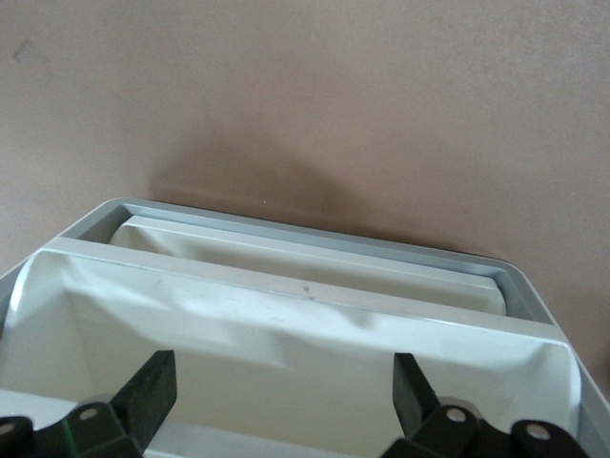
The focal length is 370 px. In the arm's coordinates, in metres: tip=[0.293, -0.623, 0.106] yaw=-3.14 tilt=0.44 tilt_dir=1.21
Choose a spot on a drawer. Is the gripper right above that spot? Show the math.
Drawer: at (286, 335)
Going straight down, the gripper lands at: (293, 338)
Offset right in the image ≈ -0.003 m
Offset up in the image ≈ 0.001 m
Image right, in the arm's axes = (cos(yaw), sin(yaw)) = (cos(-3.14), sin(-3.14)) = (-1.000, -0.002)
Image up, in the arm's axes = (-sin(yaw), cos(yaw)) = (0.002, -1.000)
Move = offset right × image right + offset up × image up = -0.003 × (-1.000, -0.002) + 0.001 × (0.002, -1.000) = (0.003, -0.001) m
Target = tip + move = (0.293, -0.623) + (0.003, -0.001) = (0.296, -0.624) m
Distance to move = √(0.003² + (-0.001)²) = 0.003 m
Lined up (within 0.02 m)? 0.003 < 0.02, so yes
